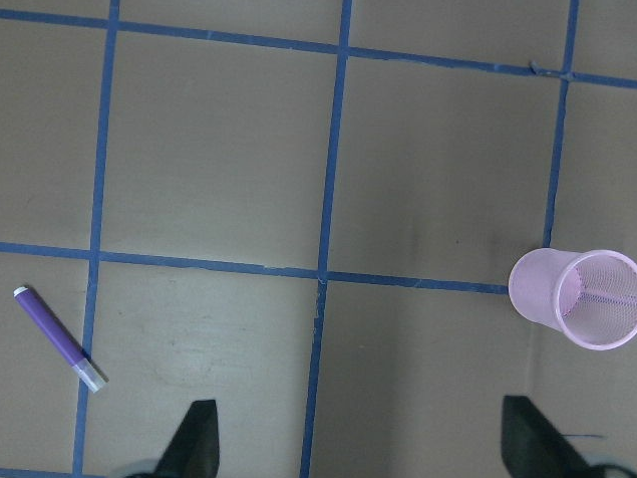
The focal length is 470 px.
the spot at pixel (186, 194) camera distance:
49.3 cm
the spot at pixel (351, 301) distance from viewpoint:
50.4 cm
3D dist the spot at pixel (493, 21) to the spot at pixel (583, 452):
48.8 cm
